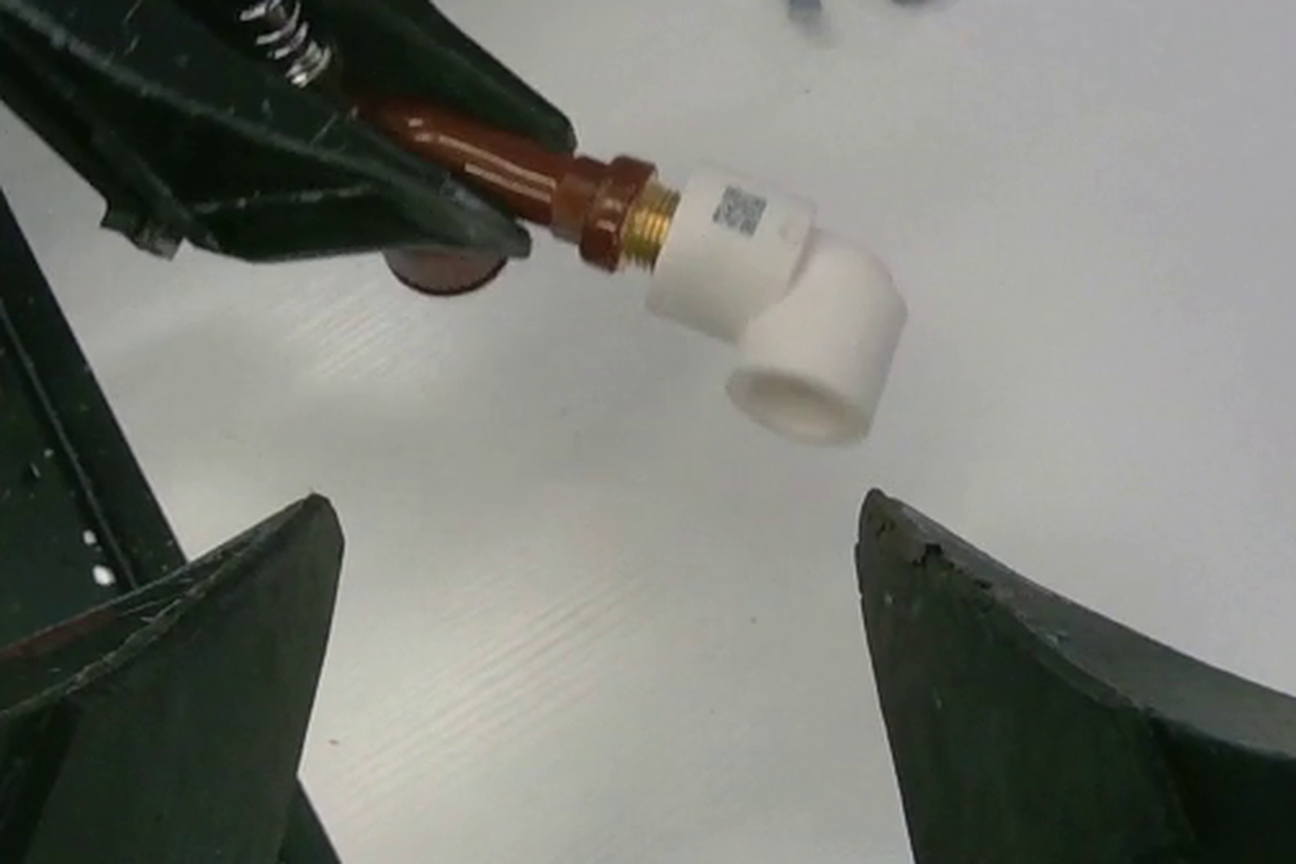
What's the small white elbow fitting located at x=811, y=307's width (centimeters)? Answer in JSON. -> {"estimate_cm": 5.7}
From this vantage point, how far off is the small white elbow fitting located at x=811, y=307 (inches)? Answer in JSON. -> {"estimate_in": 8.5}
